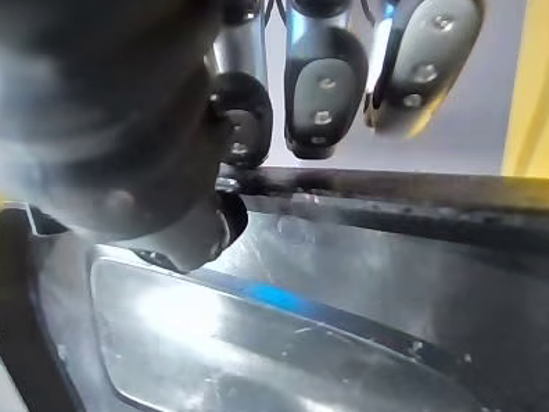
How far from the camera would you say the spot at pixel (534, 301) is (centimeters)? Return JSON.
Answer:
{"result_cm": 12.1}
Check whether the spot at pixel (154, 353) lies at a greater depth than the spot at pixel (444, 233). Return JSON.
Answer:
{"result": true}
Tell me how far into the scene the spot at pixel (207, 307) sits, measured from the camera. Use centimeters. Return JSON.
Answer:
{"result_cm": 17.2}
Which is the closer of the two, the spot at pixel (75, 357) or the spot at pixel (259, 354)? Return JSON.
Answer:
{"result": "spot at pixel (259, 354)"}
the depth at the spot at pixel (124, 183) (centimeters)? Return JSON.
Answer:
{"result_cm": 7.0}
